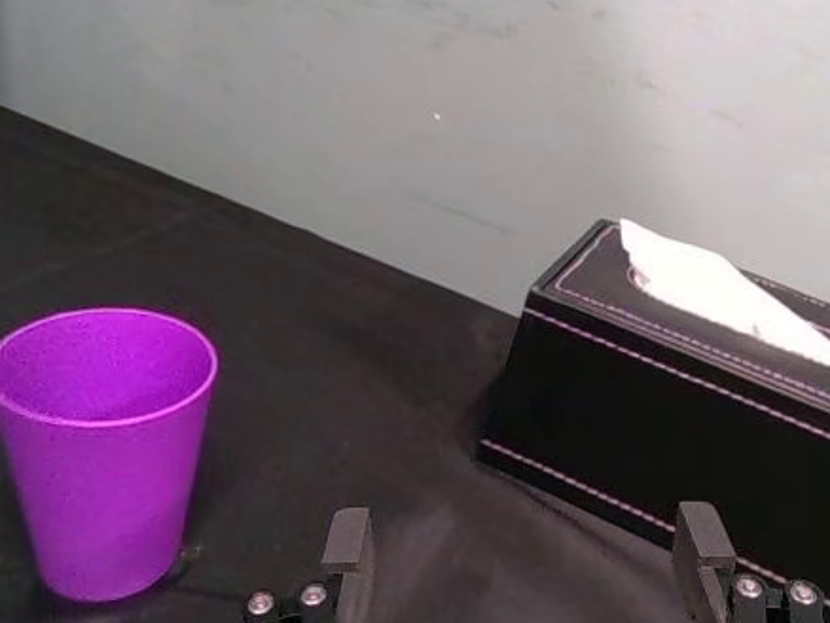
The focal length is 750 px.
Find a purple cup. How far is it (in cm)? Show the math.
Pixel: (101, 392)
Endpoints: (83, 310), (160, 576)
Span in the image = √((160 - 83)² + (576 - 310)²) = 277 px
Actual span ≈ 9.4 cm
Depth = focal length · actual span / span in the image = 750 · 9.4 / 277 = 25.5 cm
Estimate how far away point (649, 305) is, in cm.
33.1
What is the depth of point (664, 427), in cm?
31.3
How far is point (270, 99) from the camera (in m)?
0.81
